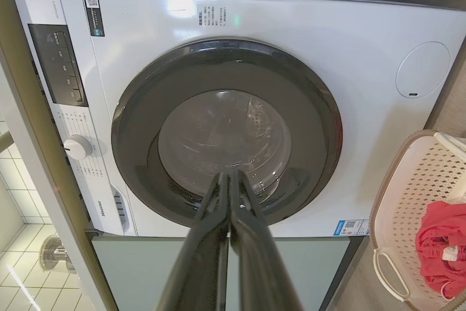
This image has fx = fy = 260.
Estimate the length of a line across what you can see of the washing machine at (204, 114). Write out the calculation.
Physical size: about 82.1 cm
Edges: (51, 111), (426, 120)
Size in pixels = sqrt((426 - 51)^2 + (120 - 111)^2) = 375 px
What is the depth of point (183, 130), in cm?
56.7
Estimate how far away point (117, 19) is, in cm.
43.5
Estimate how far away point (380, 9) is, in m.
0.44
